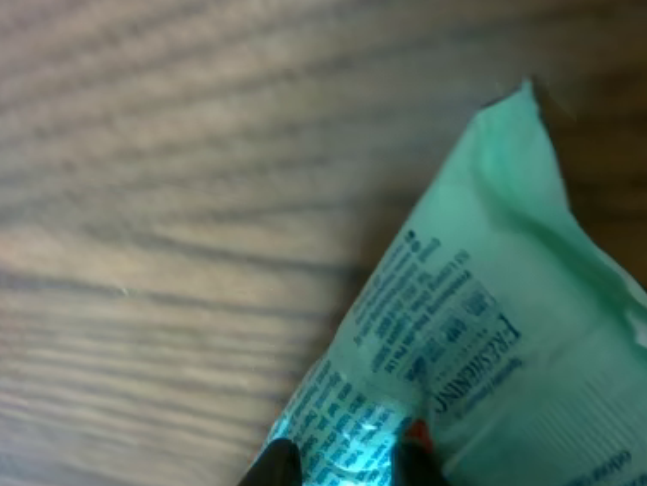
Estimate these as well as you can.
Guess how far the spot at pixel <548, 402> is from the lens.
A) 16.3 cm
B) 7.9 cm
B
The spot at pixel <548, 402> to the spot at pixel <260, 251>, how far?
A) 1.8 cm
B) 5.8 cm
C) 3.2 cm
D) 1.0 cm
B
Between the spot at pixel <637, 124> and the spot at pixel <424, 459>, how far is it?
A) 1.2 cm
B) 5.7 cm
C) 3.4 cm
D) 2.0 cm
B
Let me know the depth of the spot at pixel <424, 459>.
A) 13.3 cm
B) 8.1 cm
B
